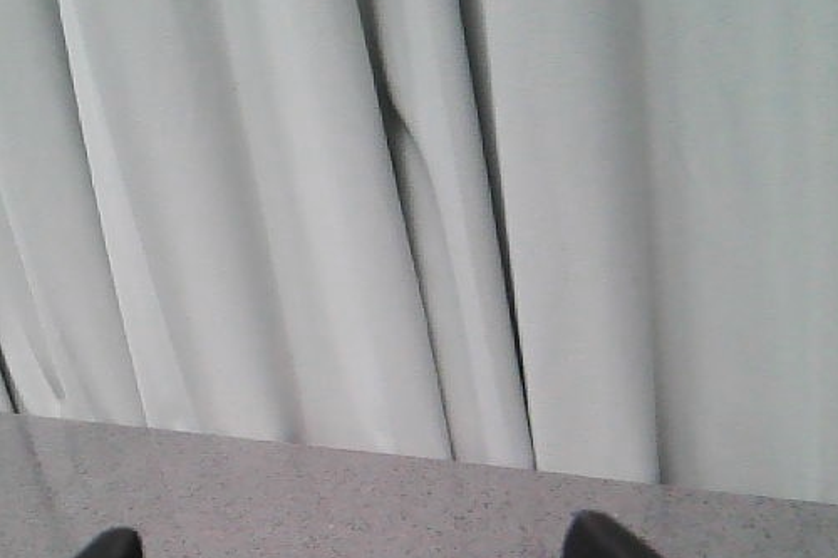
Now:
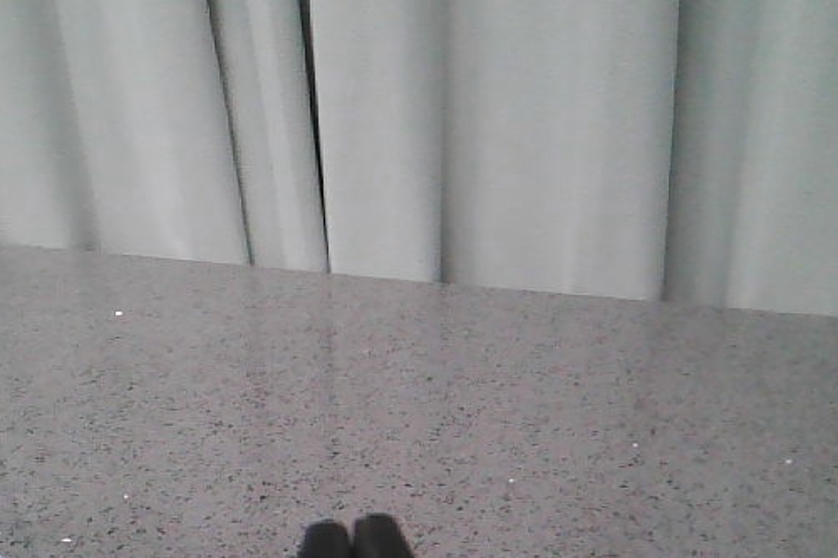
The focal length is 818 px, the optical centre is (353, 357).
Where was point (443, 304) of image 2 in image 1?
[667, 514]
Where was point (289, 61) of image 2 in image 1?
[487, 272]
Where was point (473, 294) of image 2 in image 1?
[701, 500]
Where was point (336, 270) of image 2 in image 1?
[543, 467]
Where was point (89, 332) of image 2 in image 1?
[305, 551]
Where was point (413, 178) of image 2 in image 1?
[623, 380]
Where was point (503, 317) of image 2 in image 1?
[741, 536]
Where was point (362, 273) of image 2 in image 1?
[572, 472]
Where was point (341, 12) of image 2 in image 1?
[539, 228]
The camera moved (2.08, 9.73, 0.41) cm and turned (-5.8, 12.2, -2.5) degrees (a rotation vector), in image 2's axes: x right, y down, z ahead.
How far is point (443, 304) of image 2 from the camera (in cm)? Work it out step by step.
Match in image 1: (667, 514)
Lens distortion: small
With the camera's turn undone = (667, 514) rotated by (5.8, -12.2, 2.5) degrees = (472, 432)
Parallax in y = 432 - 304 = 128 px
Pixels from centre = 432 - 357 = 75 px
Depth = (focal length * move down - pixels from centre * move ahead) / parallax = (818 * 9.73 - 75 * 0.41) / 128 = (7959.14 - 30.75) / 128 = 7928.39 / 128 = 61.9 cm
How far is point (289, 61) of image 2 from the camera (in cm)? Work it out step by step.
Match in image 1: (487, 272)
Lens distortion: small
With the camera's turn undone = (487, 272) rotated by (5.8, -12.2, 2.5) degrees = (318, 191)
Parallax in y = 191 - 61 = 130 px
Pixels from centre = 191 - 357 = -166 px
Depth = (focal length * move down - pixels from centre * move ahead) / parallax = (818 * 9.73 - (-166) * 0.41) / 130 = (7959.14 - (-68.06)) / 130 = 8027.2 / 130 = 61.7 cm
